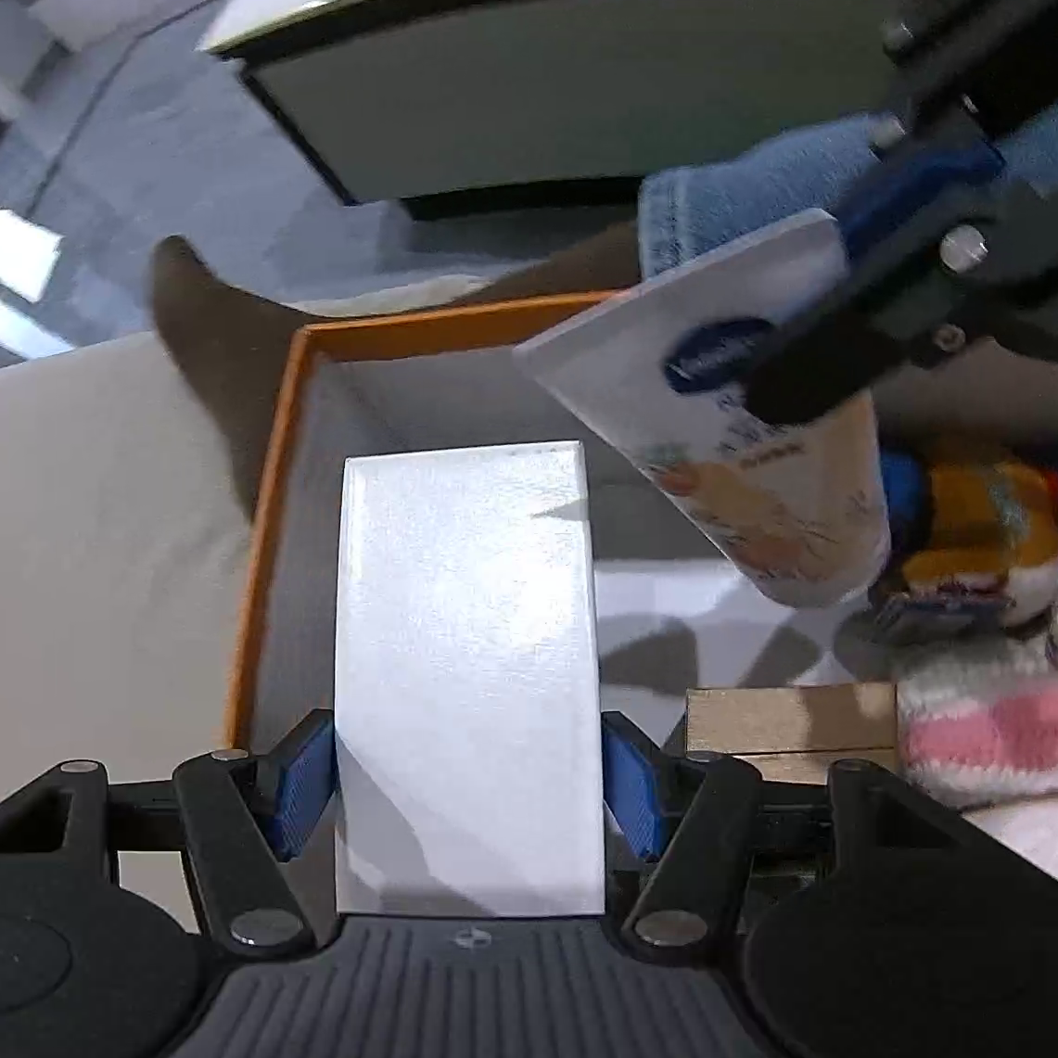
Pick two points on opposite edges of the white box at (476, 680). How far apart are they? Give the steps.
True span ≈ 5.0 cm
Opposite edges: (333, 683), (598, 678)
Apparent span = √((598 - 333)² + (683 - 678)²) = 265 px
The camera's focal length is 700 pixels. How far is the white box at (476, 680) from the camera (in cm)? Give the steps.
Distance from the camera = focal length · true span / apparent span = 700 · 5.0 / 265 = 13.2 cm
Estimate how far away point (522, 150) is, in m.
0.714
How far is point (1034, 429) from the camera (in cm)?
15.2
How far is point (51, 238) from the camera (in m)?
1.380
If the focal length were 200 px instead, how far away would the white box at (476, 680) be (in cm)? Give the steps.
Distance from the camera = focal length · true span / apparent span = 200 · 5.0 / 265 = 3.8 cm
